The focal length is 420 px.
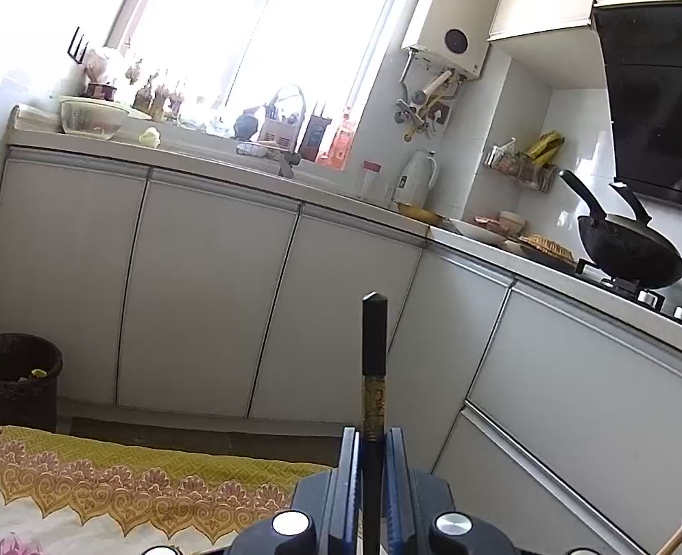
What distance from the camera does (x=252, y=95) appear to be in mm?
1586

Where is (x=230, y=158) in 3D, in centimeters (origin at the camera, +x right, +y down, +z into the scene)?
(-39.3, -43.0, 143.4)

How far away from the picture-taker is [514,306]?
0.907 metres

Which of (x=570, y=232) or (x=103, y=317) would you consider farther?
(x=570, y=232)

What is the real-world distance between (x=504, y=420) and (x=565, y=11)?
1.289 metres

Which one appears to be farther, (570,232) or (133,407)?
(570,232)

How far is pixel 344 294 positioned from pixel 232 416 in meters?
0.496

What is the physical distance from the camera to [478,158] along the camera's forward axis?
154.1cm

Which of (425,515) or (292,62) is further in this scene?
(292,62)

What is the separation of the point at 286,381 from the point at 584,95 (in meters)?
1.578

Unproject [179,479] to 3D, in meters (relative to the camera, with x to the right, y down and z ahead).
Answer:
(-0.252, 0.297, 0.557)

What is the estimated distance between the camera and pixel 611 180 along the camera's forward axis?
126.2cm

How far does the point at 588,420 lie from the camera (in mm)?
666

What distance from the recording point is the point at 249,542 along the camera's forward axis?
6.2 centimetres

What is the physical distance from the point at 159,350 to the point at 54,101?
81.0 cm

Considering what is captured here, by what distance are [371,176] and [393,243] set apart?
1.851ft

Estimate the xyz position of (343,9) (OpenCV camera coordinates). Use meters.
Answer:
(-0.016, -1.205, 1.616)

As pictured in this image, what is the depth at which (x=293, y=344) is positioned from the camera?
120.3cm

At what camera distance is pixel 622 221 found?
84.4 centimetres

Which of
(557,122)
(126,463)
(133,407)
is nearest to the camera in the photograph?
(126,463)

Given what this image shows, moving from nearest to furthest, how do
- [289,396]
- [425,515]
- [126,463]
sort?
[425,515]
[126,463]
[289,396]

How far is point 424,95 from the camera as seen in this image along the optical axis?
1637 millimetres

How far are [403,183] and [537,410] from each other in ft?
3.749
